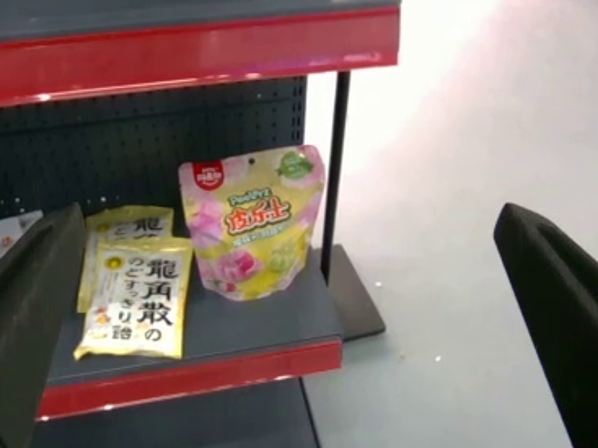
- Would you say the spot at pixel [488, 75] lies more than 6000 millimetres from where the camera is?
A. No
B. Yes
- A
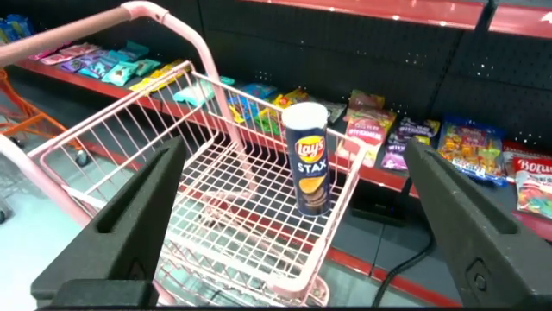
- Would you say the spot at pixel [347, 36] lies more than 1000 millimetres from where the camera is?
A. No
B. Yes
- A
